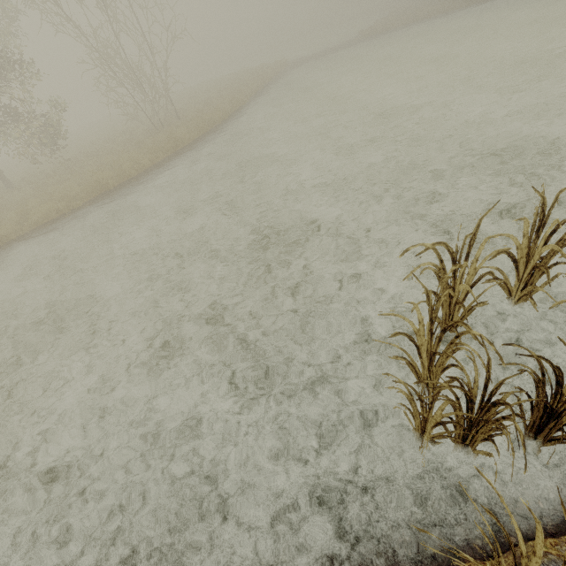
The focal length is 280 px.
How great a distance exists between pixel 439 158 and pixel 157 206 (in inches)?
336

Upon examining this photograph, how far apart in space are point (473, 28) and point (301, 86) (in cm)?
1084

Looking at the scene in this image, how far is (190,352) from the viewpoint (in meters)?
4.50

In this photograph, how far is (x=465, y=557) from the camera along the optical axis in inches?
47.0

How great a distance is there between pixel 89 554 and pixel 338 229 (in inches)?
227

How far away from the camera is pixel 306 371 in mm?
3693

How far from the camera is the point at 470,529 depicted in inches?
87.6

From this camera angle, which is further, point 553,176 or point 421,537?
point 553,176

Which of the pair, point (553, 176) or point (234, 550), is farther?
point (553, 176)

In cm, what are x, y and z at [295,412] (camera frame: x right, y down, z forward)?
(15, 153, 335)

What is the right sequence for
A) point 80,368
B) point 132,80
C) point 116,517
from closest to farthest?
point 116,517
point 80,368
point 132,80

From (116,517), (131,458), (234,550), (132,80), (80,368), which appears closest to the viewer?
(234,550)

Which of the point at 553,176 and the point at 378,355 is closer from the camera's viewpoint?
the point at 378,355

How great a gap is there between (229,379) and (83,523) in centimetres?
212

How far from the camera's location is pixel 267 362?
3973mm

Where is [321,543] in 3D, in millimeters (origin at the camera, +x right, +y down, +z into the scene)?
(334, 2261, 2457)

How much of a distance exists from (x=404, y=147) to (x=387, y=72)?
11005mm

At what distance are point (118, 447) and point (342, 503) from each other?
289 cm

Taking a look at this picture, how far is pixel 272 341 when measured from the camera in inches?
165

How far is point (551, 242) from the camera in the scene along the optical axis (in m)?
4.11

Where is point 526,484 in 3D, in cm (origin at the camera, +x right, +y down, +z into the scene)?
(203, 167, 235)

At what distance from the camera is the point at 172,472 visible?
3.25 meters

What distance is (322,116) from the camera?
40.6ft
